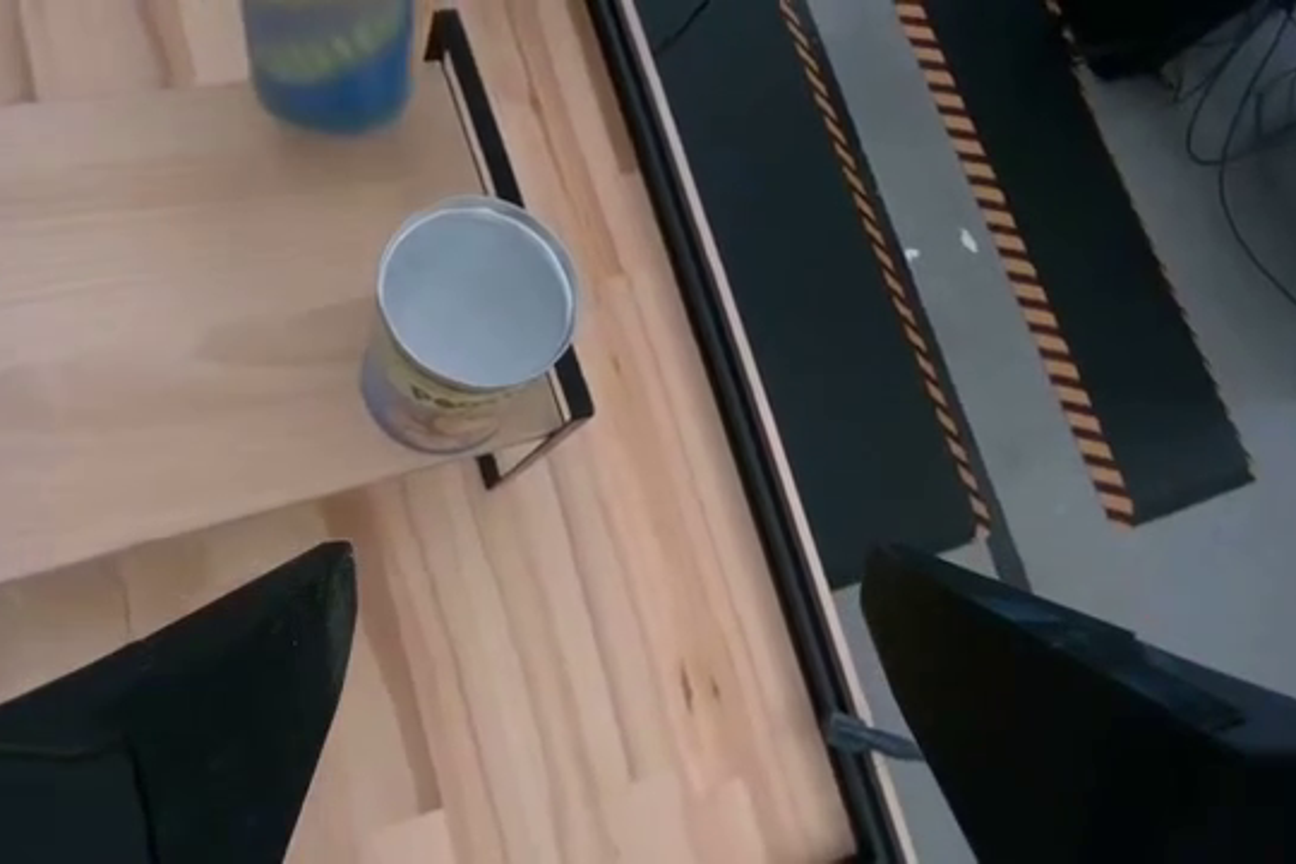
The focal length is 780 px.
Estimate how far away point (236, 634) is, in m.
0.07
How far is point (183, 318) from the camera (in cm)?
32.4
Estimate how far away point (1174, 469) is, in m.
1.81
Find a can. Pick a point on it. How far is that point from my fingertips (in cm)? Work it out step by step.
Where the fingertips would meet: at (627, 570), depth ≈ 10.9 cm
Can: at (476, 274), depth ≈ 25.8 cm
Forward = object depth − fingertip depth = 25.8 − 10.9 = 14.9 cm
Right of the fingertips ≈ -3.5 cm
Down from the fingertips ≈ -7.2 cm
Total distance = √(forward² + right² + down²) = √(14.9² + (-3.5)² + (-7.2)²) = 16.9 cm
